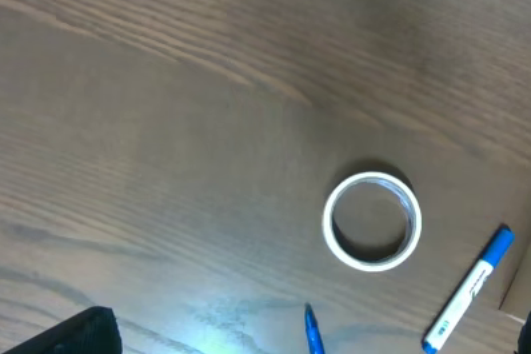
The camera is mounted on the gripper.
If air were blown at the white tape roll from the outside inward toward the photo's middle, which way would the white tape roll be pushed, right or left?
left
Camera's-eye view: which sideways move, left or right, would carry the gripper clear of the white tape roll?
left
